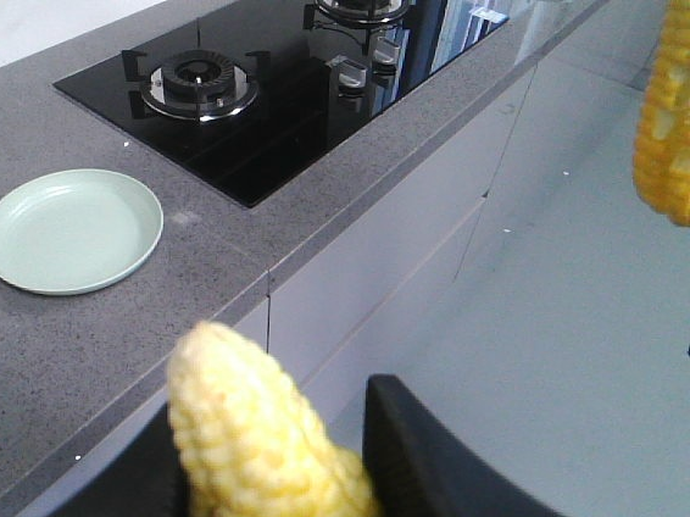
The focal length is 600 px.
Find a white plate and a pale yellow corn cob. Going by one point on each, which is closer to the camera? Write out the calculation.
White plate: pixel (71, 232), depth ≈ 70.5 cm
Pale yellow corn cob: pixel (661, 151), depth ≈ 20.7 cm
Depths: 20.7 < 70.5
Answer: pale yellow corn cob
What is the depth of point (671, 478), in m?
1.433
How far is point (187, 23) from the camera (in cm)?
108.0
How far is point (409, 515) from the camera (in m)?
0.075
